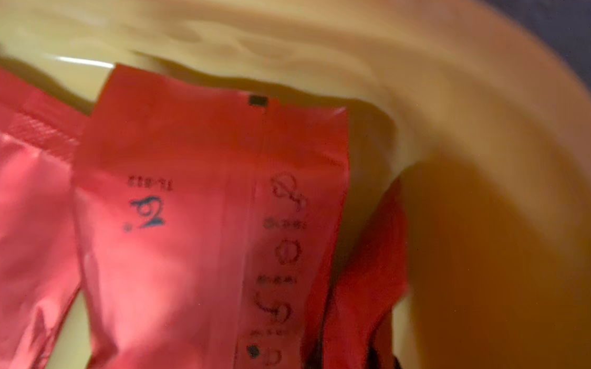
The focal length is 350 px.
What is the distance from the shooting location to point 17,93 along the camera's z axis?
0.10 meters

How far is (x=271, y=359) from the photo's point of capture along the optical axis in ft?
0.31

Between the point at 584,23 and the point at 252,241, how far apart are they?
10.6 centimetres

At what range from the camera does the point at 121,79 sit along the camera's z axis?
92 millimetres

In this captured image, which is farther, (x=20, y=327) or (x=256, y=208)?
(x=20, y=327)

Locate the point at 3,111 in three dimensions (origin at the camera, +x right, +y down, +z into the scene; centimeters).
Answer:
(-7.3, -1.7, 10.2)

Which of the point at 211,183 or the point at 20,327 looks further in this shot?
the point at 20,327

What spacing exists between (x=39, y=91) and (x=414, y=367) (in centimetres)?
12.9

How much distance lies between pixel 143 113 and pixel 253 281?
46 mm

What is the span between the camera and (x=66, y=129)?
0.10 metres

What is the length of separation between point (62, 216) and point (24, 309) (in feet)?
0.09

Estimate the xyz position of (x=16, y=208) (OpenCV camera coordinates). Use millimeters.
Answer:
(-72, 6, 106)

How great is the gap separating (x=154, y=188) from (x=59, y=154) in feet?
0.12

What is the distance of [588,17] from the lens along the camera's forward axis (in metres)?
0.09

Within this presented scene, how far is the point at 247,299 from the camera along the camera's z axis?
9.3 centimetres

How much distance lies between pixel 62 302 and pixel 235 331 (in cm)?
5.4

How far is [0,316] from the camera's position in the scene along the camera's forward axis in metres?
0.11

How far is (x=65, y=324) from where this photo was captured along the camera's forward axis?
4.76 inches

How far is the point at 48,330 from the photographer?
11.6cm

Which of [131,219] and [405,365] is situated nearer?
[131,219]

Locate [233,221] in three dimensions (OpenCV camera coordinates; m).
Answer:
(-0.014, 0.008, 0.088)
